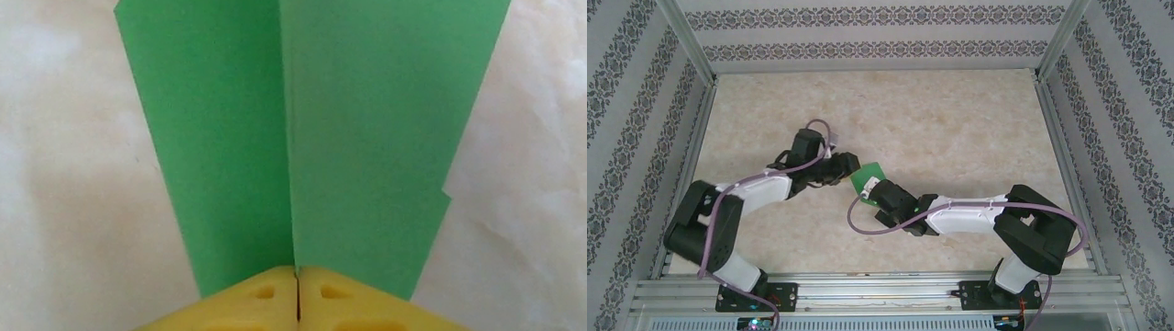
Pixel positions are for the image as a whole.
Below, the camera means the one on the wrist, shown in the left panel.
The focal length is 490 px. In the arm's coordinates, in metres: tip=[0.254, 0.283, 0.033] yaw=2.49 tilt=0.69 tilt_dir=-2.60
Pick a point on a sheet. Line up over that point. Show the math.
Sheet: pixel (330, 28)
Spot straight below the gripper: (264, 273)
Gap right in the picture ≈ 0.018 m
Gap up in the picture ≈ 0.063 m
Picture right, in the arm's axes = (cos(yaw), sin(yaw)) = (cos(2.49), sin(2.49)) = (-0.795, 0.606)
Picture up, in the arm's axes = (-sin(yaw), cos(yaw)) = (-0.606, -0.795)
Move = gap right × picture right + gap up × picture up = 0.018 × (-0.795, 0.606) + 0.063 × (-0.606, -0.795) = (-0.052, -0.039) m
Goal = tip + move = (0.254, 0.283) + (-0.052, -0.039) = (0.202, 0.244) m
Length of the move = √((-0.052)² + (-0.039)²) = 0.065 m
Lined up already (within 0.02 m)? 0.065 ≥ 0.02, so no
